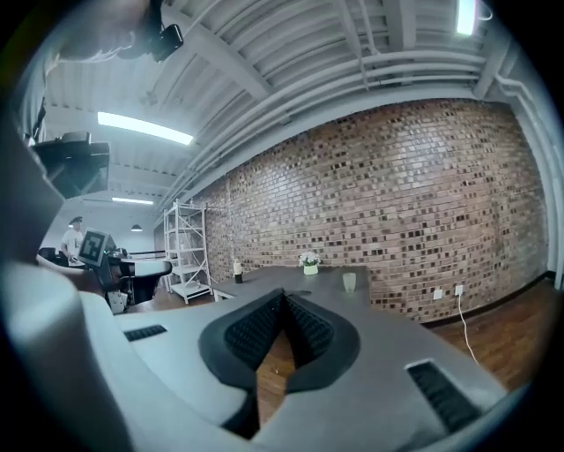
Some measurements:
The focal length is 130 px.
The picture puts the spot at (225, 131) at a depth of 4.9 feet.
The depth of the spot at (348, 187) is 4.0 feet.
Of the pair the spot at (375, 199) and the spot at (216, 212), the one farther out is the spot at (216, 212).
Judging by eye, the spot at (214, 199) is 7.9 feet from the camera.
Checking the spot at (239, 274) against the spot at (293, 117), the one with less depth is the spot at (239, 274).
